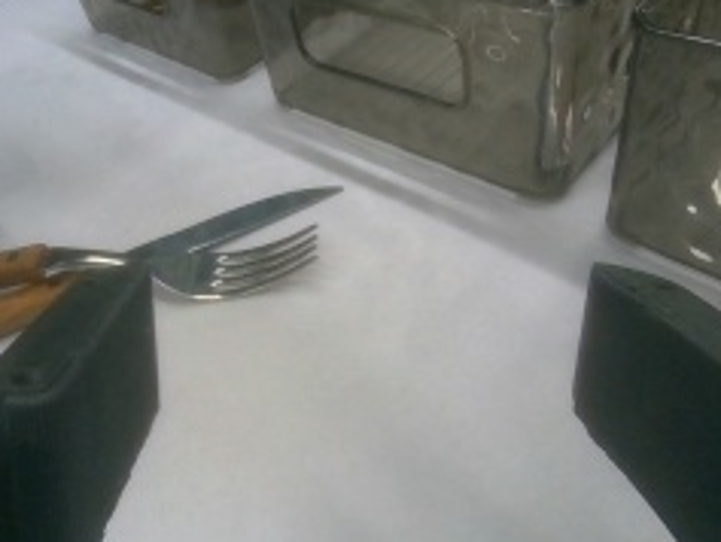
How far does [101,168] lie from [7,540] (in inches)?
10.44

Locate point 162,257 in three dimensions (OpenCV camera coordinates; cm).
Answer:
(-7.6, -0.5, 25.0)

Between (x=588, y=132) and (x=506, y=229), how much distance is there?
45 mm

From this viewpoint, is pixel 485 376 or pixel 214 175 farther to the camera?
pixel 214 175

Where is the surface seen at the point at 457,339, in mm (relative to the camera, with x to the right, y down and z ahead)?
(30, 22, 212)

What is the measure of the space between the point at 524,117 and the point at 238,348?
12.3 cm

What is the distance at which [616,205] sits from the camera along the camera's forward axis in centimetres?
22.1

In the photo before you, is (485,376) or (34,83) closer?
(485,376)

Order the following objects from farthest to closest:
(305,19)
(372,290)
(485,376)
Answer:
1. (305,19)
2. (372,290)
3. (485,376)

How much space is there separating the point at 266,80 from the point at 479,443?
22.4cm

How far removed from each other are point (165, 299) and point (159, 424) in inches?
2.10

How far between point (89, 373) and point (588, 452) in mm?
147

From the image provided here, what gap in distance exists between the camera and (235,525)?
0.179 meters

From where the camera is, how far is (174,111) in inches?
13.00

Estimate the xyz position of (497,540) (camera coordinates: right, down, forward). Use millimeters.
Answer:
(34, 67, 169)

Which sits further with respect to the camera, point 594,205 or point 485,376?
point 594,205

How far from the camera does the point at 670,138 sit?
0.190 m

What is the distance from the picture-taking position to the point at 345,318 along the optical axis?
22.4 centimetres

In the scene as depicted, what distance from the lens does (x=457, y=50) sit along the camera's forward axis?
22.1cm

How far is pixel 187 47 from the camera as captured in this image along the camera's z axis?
342 mm

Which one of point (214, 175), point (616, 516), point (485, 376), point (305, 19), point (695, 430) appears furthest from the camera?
point (214, 175)

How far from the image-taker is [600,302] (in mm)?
97

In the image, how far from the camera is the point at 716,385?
0.249ft
